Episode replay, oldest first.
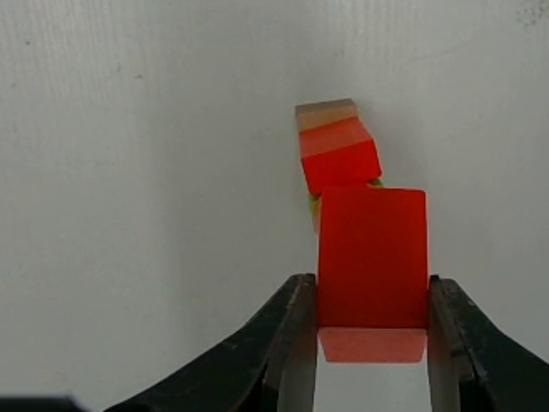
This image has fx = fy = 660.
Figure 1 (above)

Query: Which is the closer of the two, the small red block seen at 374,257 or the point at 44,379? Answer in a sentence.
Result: The small red block seen at 374,257 is the nearer one.
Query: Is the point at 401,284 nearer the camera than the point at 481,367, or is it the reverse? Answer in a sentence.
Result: That would be the point at 481,367.
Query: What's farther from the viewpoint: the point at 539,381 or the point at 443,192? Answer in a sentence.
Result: The point at 443,192 is deeper.
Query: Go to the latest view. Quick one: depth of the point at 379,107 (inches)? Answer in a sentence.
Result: That's 11 inches.
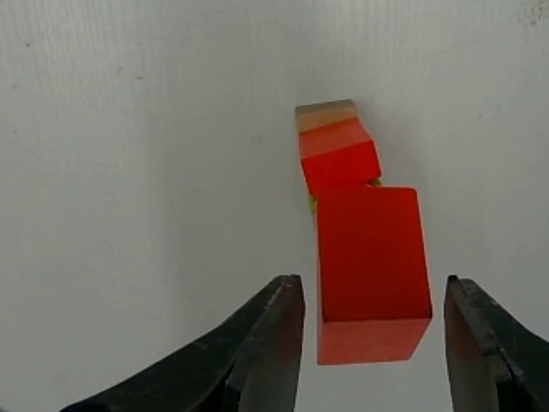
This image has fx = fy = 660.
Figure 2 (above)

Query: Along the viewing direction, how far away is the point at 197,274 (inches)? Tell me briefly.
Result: Looks like 12 inches.
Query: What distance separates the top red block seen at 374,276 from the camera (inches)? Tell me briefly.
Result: About 6 inches.
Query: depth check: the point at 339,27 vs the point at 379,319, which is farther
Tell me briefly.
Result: the point at 339,27
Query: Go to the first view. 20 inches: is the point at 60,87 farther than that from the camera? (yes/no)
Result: no
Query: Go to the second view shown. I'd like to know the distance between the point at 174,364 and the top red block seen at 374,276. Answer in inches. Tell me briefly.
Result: Around 3 inches.
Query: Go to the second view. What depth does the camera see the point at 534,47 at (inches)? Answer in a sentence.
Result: I'd estimate 11 inches.
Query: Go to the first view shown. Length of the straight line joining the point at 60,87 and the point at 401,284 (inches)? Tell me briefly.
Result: 7 inches or so.
